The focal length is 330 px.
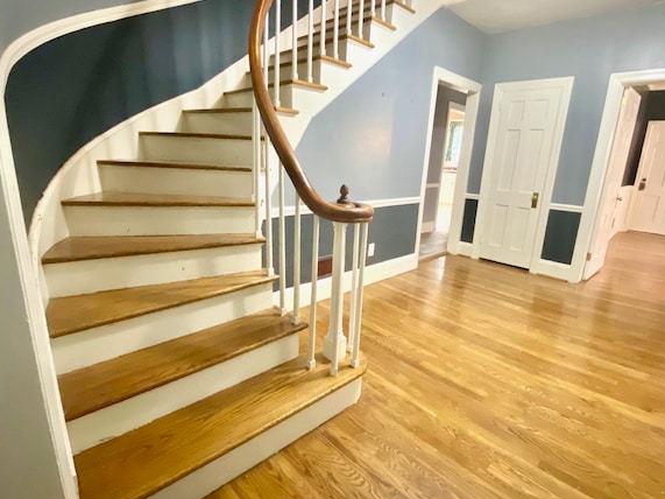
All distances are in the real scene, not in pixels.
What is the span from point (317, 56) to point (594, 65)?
286 cm

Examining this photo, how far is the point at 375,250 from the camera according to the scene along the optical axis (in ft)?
10.7

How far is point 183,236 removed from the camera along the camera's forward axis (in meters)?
1.72

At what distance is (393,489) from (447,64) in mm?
3645

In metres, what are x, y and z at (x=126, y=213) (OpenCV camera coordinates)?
(-0.99, -0.17, 1.65)

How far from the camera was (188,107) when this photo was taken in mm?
2367

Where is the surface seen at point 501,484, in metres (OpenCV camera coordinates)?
(0.67, 0.92, 1.31)

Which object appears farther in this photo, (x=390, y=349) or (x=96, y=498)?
(x=390, y=349)

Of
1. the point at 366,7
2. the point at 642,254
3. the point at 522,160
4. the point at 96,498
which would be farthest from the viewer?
the point at 642,254

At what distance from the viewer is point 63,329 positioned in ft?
3.78

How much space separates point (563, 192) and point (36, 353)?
165 inches

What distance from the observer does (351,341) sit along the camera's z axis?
1.65m

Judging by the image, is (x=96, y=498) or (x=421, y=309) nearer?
(x=96, y=498)

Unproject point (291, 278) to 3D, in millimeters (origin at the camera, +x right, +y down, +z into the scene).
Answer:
(-305, 214, 2552)

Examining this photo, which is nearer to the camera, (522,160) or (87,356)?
(87,356)

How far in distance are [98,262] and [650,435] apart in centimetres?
262

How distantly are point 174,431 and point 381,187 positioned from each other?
251cm

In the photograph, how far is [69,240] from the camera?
1.56 meters

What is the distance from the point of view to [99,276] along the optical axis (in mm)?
1438

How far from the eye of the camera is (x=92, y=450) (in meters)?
1.15

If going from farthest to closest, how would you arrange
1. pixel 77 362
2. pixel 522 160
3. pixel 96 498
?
pixel 522 160 > pixel 77 362 > pixel 96 498

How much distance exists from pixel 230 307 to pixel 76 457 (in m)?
0.71

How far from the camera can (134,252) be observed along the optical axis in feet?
4.77
